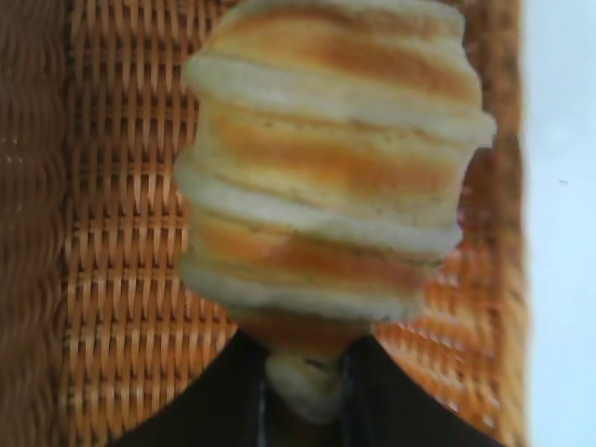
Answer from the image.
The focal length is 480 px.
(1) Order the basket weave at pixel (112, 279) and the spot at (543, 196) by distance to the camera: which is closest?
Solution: the basket weave at pixel (112, 279)
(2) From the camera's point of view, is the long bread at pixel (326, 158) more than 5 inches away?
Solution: no
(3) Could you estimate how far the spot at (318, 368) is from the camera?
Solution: 3.6 inches
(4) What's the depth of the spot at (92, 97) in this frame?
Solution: 6.4 inches
